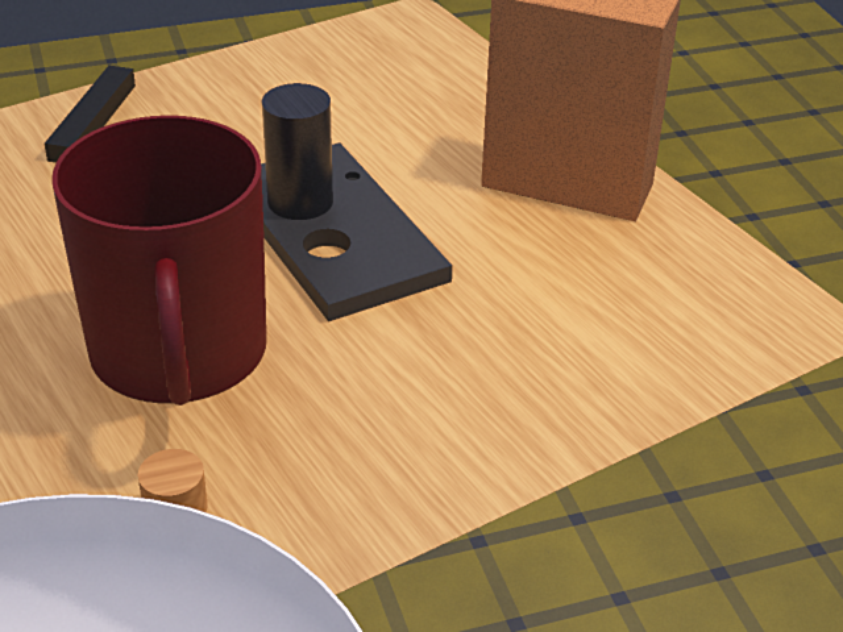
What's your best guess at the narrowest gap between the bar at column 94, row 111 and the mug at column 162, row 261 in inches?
About 5.4 inches.
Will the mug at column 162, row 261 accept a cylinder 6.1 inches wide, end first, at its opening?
No.
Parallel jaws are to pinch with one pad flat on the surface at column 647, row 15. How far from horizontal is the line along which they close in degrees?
About 90 degrees.
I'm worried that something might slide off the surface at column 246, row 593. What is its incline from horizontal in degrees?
About 63 degrees.
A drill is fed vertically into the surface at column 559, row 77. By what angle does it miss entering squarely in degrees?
About 90 degrees.
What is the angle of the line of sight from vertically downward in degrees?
About 51 degrees.
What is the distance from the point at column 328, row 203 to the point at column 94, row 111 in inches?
About 7.1 inches.
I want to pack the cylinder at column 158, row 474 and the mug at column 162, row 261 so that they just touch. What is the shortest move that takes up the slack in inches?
About 0.8 inches.
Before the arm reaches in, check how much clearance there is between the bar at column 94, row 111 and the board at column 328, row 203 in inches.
About 3.8 inches.
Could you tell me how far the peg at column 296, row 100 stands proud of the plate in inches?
About 2.6 inches.
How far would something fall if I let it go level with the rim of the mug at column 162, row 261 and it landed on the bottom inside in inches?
About 4.0 inches.
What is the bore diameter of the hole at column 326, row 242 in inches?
About 1.0 inches.
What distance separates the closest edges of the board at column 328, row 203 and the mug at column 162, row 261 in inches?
About 1.2 inches.
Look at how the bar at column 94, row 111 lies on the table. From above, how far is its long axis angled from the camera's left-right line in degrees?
About 77 degrees.
